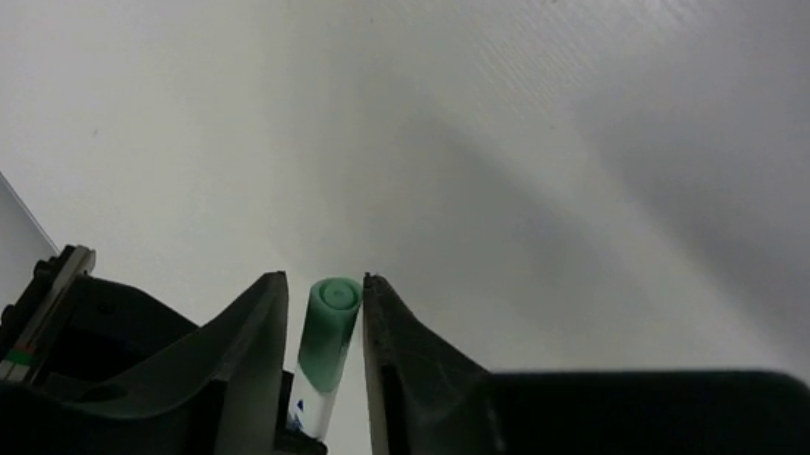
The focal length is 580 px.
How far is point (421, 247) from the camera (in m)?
0.35
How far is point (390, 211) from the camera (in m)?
0.35
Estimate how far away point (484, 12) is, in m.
0.27
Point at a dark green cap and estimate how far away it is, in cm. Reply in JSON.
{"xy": [333, 297], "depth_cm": 13.0}
